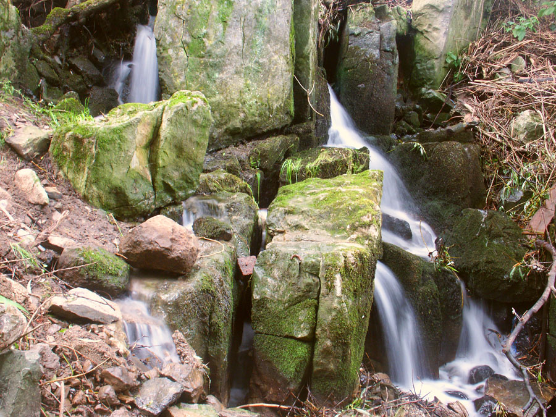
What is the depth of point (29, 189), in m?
2.87
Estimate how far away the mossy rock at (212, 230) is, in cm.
334.0
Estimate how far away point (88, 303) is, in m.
2.09
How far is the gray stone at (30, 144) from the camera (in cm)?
328.5
